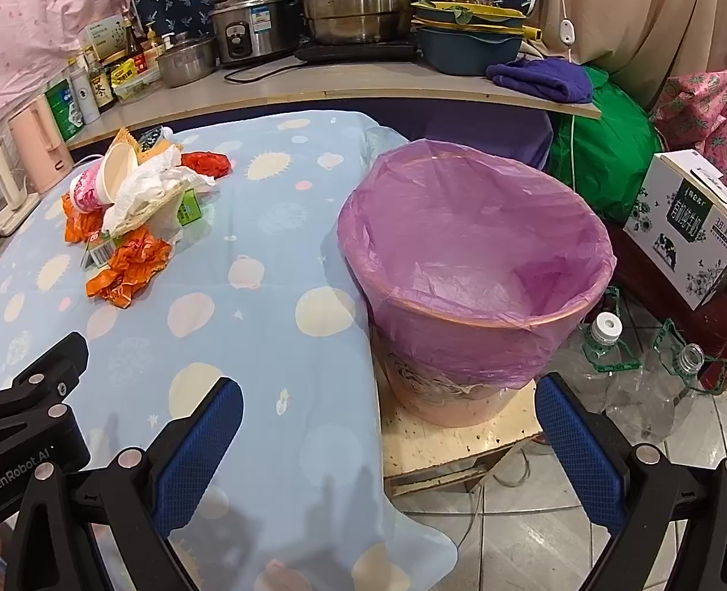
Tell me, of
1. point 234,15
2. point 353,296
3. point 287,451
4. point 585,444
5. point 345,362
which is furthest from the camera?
point 234,15

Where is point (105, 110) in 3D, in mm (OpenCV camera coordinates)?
(-873, -592, 846)

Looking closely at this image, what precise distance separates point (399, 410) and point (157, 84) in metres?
1.14

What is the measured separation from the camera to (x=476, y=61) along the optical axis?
550 millimetres

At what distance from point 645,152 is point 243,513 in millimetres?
933

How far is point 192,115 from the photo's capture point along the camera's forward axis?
0.61 meters

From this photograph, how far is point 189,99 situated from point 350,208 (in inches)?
25.76

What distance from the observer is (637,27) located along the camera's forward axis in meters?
0.55

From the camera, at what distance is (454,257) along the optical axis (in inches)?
18.20

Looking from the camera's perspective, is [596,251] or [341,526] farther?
[596,251]

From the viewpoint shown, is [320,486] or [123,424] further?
[123,424]

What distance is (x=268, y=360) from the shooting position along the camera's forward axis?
0.26 metres

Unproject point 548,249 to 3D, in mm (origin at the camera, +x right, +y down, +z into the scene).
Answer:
(204, -50, 359)

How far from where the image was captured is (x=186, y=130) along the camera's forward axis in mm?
636

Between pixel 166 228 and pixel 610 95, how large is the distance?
3.418 ft

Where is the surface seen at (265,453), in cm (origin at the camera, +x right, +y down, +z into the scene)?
(-6.5, 10.2, 21.3)

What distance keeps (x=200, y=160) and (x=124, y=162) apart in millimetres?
106

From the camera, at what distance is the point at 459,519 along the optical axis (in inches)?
29.46

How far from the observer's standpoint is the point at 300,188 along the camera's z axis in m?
0.41

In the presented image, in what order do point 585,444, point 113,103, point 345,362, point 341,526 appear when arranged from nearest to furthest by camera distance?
point 585,444 → point 341,526 → point 345,362 → point 113,103

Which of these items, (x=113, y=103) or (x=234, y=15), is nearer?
(x=234, y=15)

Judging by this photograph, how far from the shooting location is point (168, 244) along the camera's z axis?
1.079 ft

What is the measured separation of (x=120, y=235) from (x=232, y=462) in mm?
234
